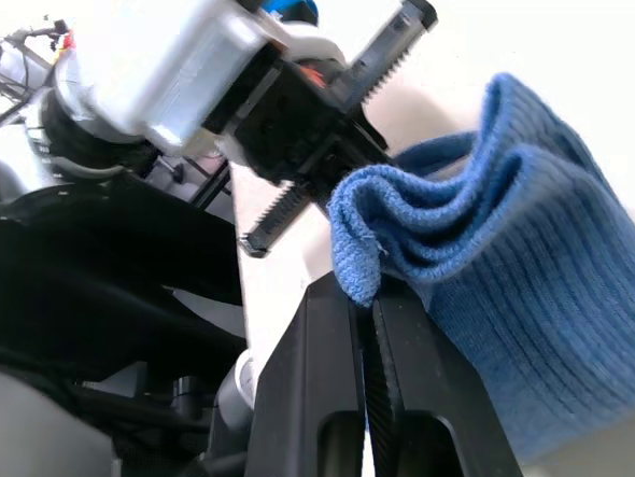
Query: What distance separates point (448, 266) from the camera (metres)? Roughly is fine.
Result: 0.08 m
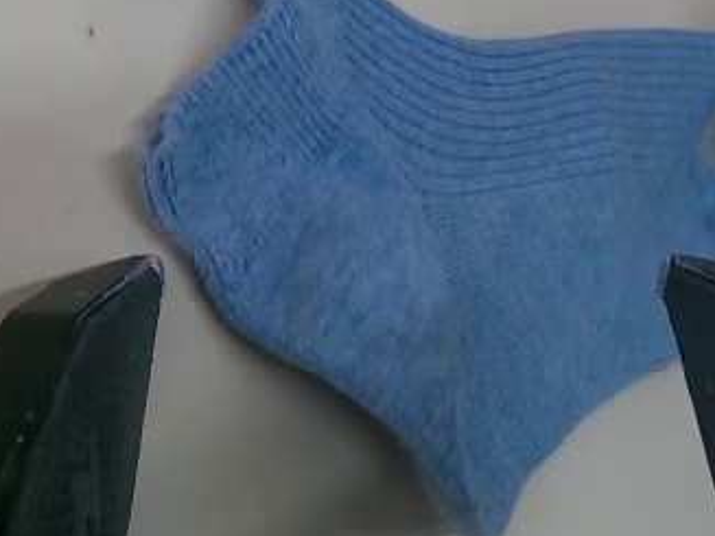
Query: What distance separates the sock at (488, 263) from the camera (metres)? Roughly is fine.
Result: 0.15 m
